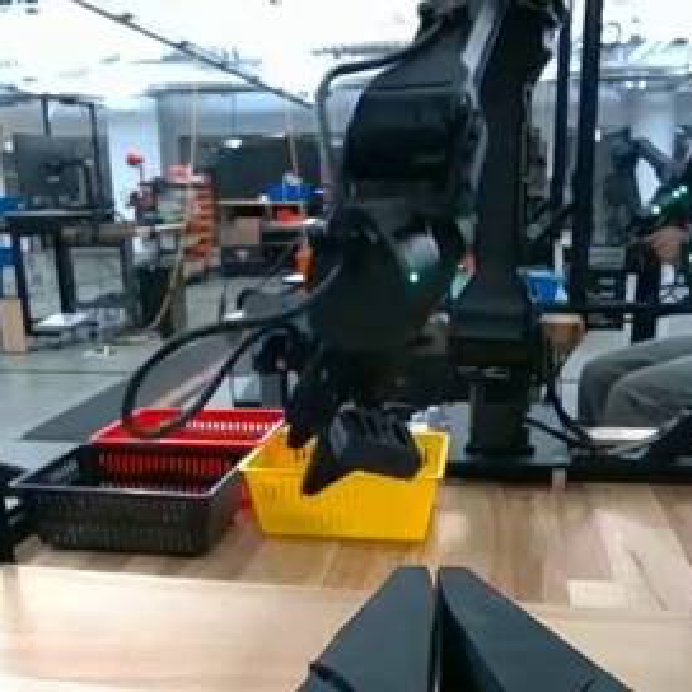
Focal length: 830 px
**What depth would a depth sensor at the camera report for the black basket at (x=100, y=507) in cm?**
Approximately 60.1 centimetres

**Measure longest side of the black basket at (x=100, y=507). (in cm)**
Approximately 16.4 centimetres

**Kindly provide the distance between the yellow basket at (x=372, y=507) and the black basket at (x=100, y=507). (in cm)**
Approximately 19.9 centimetres

**What is the distance between the camera and the yellow basket at (x=372, y=507) in cm?**
Approximately 61.6 centimetres

